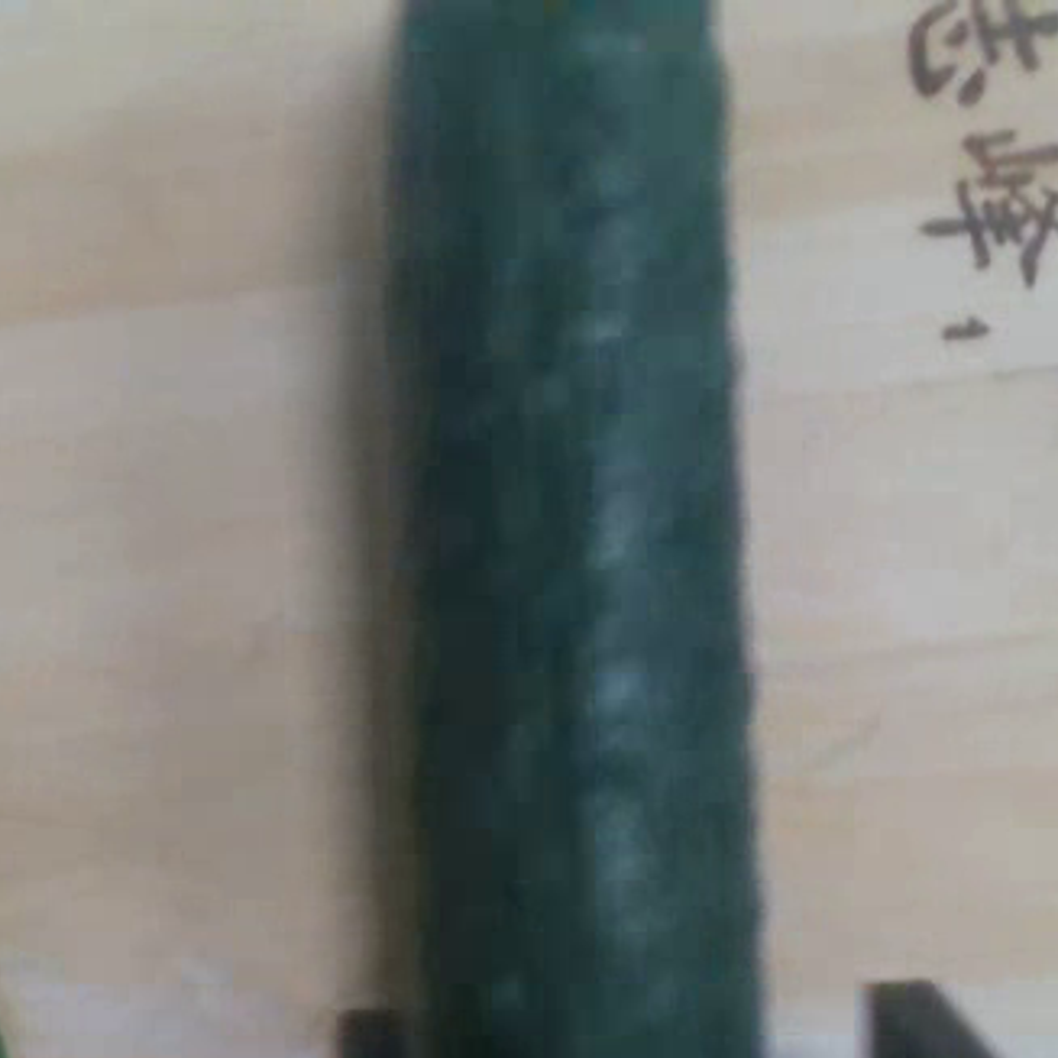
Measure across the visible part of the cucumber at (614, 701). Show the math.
Physical size: about 3.1 cm
Opposite edges: (413, 710), (753, 695)
Size in the image = sqrt((753 - 413)^2 + (710 - 695)^2) = 340 px
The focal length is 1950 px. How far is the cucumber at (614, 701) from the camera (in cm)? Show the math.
Distance = focal length * physical size / size in the image = 1950 * 3.1 / 340 = 17.8 cm
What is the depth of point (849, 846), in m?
0.229
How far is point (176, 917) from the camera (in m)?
0.237
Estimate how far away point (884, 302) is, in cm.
24.0
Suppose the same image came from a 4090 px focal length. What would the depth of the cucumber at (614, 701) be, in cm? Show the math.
Distance = focal length * physical size / size in the image = 4090 * 3.1 / 340 = 37.3 cm
